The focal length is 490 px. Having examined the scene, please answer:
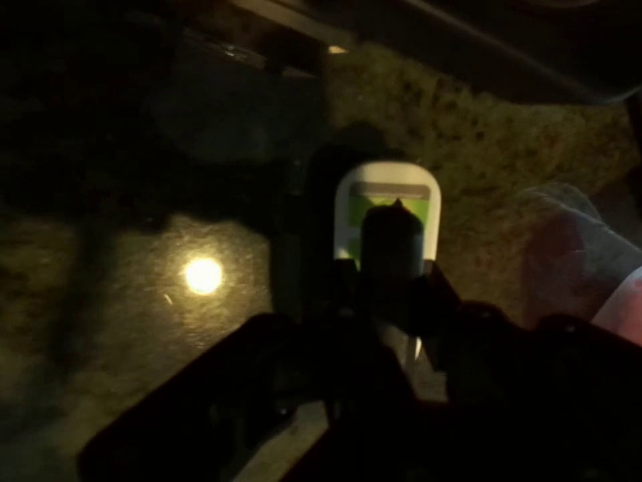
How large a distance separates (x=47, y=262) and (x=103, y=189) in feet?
0.100

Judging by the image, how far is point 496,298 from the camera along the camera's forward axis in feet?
0.875

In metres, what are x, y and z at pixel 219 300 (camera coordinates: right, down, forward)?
(-0.040, 0.024, 0.191)

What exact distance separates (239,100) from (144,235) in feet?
0.191

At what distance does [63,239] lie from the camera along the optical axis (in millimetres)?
157

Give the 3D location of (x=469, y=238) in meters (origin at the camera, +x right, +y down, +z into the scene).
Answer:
(0.072, -0.001, 0.244)

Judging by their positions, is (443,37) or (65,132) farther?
(443,37)

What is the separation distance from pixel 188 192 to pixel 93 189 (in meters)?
0.031

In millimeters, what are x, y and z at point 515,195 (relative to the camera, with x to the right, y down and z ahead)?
(96, -22, 250)

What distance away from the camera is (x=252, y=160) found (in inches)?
7.06

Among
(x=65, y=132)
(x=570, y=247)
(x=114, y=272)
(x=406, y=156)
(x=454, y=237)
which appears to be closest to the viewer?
(x=65, y=132)

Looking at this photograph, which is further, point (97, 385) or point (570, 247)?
point (570, 247)

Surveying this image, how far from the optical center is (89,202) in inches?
6.20

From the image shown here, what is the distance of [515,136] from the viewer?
0.237m

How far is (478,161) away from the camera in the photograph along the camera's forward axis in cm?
23.1

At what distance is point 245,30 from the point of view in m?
0.164

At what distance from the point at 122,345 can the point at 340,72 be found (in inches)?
5.12

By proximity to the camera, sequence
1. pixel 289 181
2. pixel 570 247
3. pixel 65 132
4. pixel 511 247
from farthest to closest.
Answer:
pixel 570 247
pixel 511 247
pixel 289 181
pixel 65 132

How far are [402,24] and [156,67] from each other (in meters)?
0.086

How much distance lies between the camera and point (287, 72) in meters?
0.176

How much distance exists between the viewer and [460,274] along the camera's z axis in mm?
249

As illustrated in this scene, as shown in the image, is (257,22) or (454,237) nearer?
(257,22)
